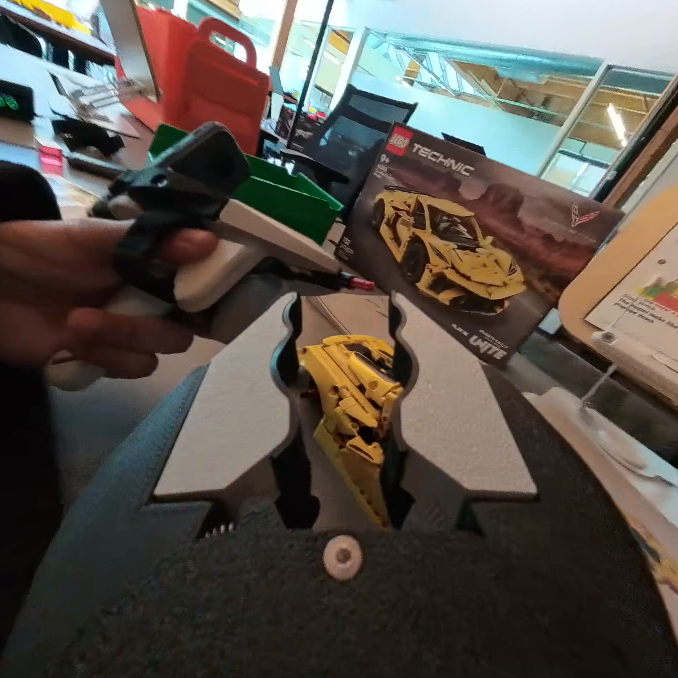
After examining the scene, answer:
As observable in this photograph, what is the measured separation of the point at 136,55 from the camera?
0.76 metres

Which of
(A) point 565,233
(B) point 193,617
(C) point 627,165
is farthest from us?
(C) point 627,165

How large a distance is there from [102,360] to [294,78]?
6.08m

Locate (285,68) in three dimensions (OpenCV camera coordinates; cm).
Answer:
(-79.6, -410.2, 489.8)

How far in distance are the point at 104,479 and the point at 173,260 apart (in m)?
0.12

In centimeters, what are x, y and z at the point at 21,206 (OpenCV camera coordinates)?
(-17.0, -7.2, 18.1)

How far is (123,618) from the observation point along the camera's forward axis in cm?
4.6

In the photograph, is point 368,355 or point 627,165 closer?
point 368,355

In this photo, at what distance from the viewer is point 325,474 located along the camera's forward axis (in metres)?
0.24

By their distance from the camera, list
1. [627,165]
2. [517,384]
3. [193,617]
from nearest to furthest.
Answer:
[193,617] → [517,384] → [627,165]

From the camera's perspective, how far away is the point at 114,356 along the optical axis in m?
0.18

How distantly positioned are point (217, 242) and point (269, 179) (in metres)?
0.62

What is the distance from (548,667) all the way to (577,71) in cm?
488.4

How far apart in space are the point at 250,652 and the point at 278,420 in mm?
41

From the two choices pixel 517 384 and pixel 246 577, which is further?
pixel 517 384

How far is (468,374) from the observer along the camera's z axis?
8.9 cm

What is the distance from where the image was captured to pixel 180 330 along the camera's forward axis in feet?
0.64

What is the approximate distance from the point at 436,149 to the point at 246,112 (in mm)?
715

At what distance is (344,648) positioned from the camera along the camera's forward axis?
1.66 inches

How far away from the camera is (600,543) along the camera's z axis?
0.178 ft

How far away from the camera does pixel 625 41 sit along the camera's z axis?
273.0 centimetres

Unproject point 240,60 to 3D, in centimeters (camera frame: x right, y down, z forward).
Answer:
(-26.4, -74.8, 87.4)

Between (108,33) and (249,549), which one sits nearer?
(249,549)
